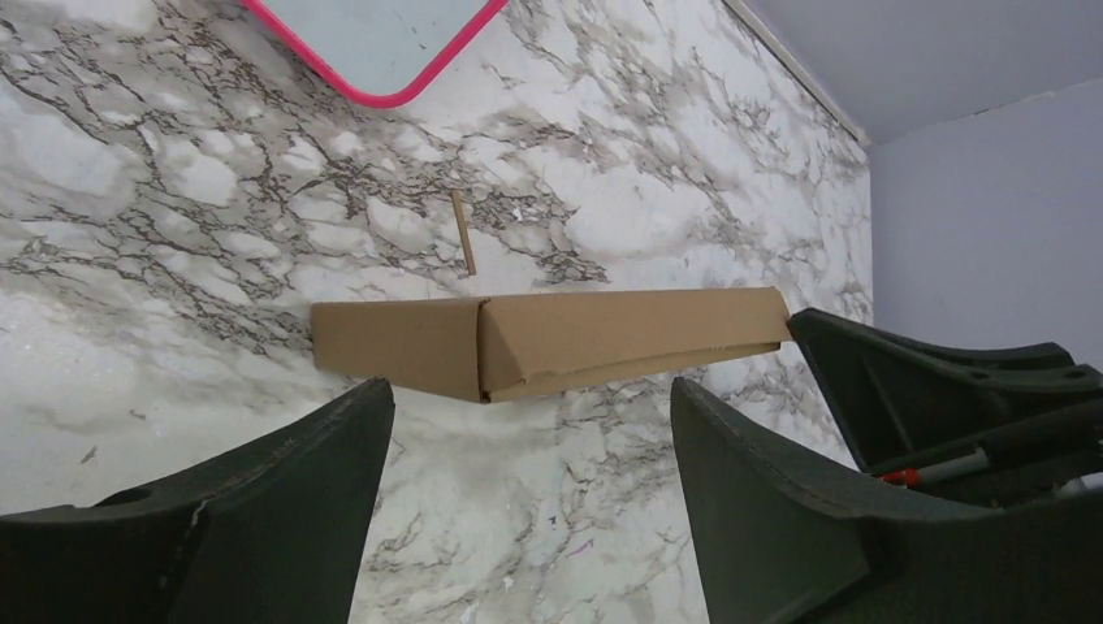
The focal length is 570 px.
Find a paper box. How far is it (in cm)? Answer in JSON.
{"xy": [484, 350], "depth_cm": 17.6}
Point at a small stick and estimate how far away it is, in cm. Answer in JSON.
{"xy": [457, 204], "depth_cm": 32.5}
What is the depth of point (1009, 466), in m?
0.240
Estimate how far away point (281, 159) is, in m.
0.261
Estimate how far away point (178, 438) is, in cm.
22.5
